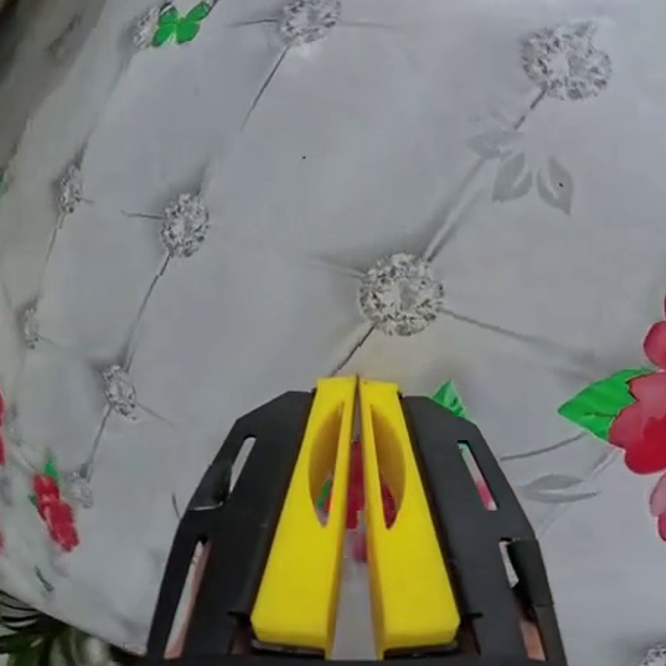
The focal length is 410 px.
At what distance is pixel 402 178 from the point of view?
0.177 m

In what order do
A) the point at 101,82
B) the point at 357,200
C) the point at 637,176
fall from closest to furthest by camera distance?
the point at 637,176
the point at 357,200
the point at 101,82

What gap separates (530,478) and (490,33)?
0.206 m

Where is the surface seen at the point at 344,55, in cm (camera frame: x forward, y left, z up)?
(18.0, -0.3, 13.8)

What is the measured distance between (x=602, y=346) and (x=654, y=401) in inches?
1.40

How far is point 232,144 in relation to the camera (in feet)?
0.689

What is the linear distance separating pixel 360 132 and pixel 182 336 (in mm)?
149

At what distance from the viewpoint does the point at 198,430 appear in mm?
241

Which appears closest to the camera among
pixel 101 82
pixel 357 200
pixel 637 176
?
pixel 637 176

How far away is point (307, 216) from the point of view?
19.8 centimetres

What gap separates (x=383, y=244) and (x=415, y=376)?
62 mm

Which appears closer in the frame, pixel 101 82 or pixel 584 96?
pixel 584 96

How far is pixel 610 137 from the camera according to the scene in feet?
0.453

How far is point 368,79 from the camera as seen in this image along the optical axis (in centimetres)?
17.7

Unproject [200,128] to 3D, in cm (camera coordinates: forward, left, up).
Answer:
(21.7, 7.7, 11.8)

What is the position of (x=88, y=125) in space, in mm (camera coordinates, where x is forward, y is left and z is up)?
(257, 181, 156)

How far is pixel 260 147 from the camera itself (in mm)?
204

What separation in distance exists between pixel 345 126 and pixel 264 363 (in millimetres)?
125

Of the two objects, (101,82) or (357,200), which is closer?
(357,200)

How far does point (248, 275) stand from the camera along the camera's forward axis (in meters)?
0.214

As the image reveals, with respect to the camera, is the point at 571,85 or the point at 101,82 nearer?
the point at 571,85

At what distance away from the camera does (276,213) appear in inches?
8.04
